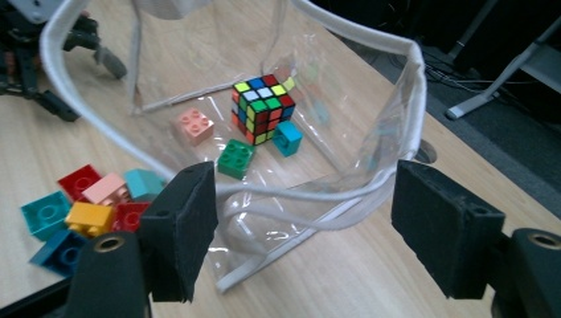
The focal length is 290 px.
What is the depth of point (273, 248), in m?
0.292
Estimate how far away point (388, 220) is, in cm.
34.0
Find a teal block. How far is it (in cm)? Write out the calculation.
Position in the image: (236, 155)
Endpoints: (228, 174), (242, 142)
Span in the image = sqrt((242 - 228)^2 + (174 - 142)^2) = 35 px
Real span ≈ 4.1 cm
Distance from the camera = focal length * real span / span in the image = 290 * 4.1 / 35 = 34.0 cm
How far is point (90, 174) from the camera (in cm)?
28.2
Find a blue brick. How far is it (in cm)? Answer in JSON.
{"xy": [45, 212], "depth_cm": 25.4}
